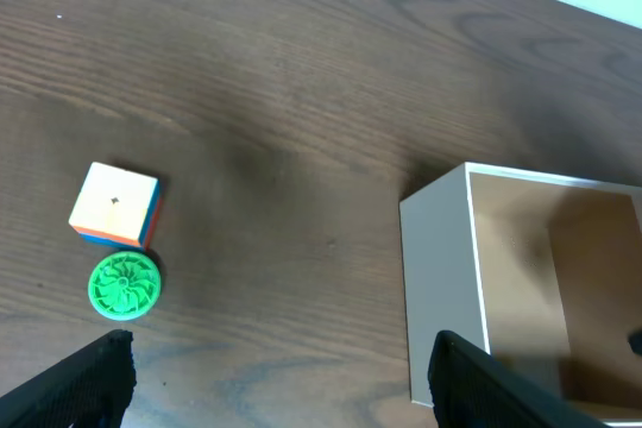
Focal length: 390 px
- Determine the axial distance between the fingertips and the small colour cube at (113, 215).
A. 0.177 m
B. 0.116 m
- A
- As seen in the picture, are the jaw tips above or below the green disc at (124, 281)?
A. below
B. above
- A
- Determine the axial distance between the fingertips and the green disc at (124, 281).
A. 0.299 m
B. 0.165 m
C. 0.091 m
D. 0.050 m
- B
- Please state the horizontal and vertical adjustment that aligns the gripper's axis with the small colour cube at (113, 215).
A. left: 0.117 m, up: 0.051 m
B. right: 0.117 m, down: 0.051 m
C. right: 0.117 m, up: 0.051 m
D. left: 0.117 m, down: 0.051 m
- D
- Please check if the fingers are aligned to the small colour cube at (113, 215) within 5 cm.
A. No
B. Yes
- A
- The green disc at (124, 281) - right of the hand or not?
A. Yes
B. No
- B
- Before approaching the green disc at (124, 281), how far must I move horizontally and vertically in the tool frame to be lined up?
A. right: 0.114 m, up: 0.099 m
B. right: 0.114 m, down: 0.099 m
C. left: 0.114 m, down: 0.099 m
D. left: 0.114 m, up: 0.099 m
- C
